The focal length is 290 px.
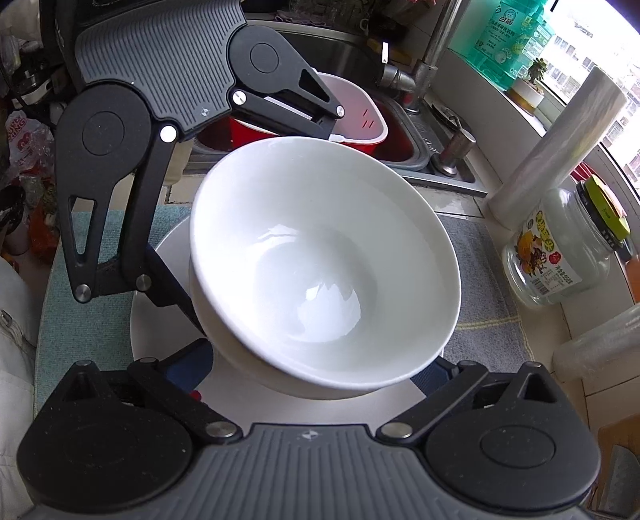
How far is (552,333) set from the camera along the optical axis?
10.43 inches

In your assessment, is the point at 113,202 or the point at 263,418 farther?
the point at 113,202

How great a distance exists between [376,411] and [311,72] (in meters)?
0.216

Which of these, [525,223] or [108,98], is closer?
[108,98]

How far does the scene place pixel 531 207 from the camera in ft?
0.947

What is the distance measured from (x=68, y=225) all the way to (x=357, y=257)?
127 mm

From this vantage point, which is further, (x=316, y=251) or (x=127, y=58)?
(x=316, y=251)

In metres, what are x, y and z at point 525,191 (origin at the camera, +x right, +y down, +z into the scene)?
(0.264, -0.102, 0.283)

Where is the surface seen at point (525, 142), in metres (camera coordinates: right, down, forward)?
(0.326, -0.201, 0.329)

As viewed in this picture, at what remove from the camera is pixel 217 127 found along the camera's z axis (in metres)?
0.326

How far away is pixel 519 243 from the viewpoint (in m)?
0.267

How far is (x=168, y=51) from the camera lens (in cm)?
8.8

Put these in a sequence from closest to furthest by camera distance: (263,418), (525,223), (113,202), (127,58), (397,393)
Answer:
1. (127,58)
2. (263,418)
3. (397,393)
4. (113,202)
5. (525,223)

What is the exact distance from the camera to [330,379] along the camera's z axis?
0.074 meters

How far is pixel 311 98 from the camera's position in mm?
145

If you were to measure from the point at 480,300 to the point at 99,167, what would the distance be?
0.304 m

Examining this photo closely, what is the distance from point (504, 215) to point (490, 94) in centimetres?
24.8

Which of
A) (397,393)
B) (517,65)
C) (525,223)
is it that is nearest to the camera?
(397,393)

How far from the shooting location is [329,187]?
0.132 meters

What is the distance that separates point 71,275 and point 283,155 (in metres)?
0.100

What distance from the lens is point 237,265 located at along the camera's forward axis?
12.7 centimetres

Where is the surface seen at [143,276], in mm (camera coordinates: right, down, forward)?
(-70, 0, 112)

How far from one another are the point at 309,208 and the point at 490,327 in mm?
217
